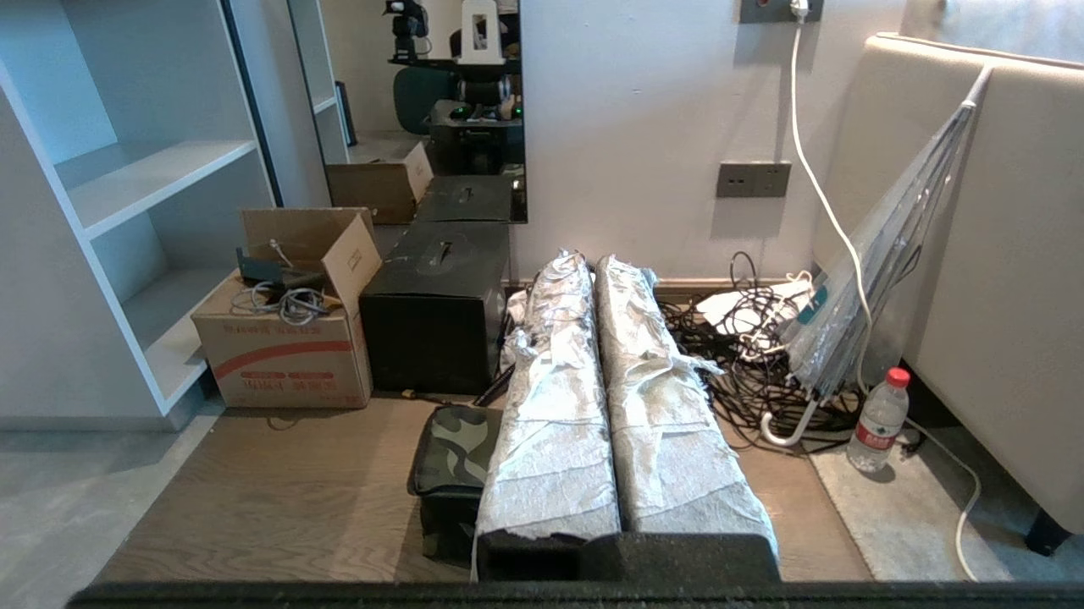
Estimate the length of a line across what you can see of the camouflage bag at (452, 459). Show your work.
Actual size: about 23.7 cm
Edges: (430, 558), (464, 406)
Apparent size = sqrt((464 - 430)^2 + (558 - 406)^2) = 156 px
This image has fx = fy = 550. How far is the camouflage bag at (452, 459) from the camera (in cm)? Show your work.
Depth = focal length * actual size / apparent size = 550 * 23.7 / 156 = 83.6 cm
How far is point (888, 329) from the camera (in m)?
0.97
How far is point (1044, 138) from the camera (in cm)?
74.0
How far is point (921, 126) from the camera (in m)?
0.98
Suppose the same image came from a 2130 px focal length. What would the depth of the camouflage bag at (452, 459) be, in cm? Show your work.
Depth = focal length * actual size / apparent size = 2130 * 23.7 / 156 = 323.6 cm
